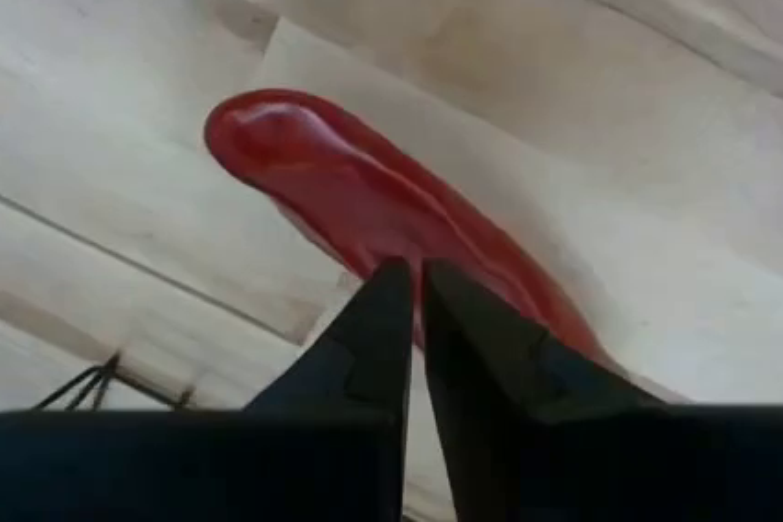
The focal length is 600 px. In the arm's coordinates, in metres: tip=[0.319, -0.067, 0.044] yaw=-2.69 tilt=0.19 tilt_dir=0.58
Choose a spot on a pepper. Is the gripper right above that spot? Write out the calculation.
Pepper: pixel (335, 182)
Going straight down, the gripper lands at: (439, 218)
Error right in the picture ≈ -0.024 m
Error up in the picture ≈ 0.008 m
Picture right, in the arm's axes = (cos(yaw), sin(yaw)) = (cos(-2.69), sin(-2.69)) = (-0.900, -0.436)
Picture up, in the arm's axes = (-sin(yaw), cos(yaw)) = (0.436, -0.900)
Move = error right × picture right + error up × picture up = -0.024 × (-0.900, -0.436) + 0.008 × (0.436, -0.900) = (0.025, 0.003) m
Target = tip + move = (0.319, -0.067) + (0.025, 0.003) = (0.344, -0.064) m
Distance to move = √(0.025² + 0.003²) = 0.025 m
Lined up (within 0.02 m)? 0.025 ≥ 0.02, so no
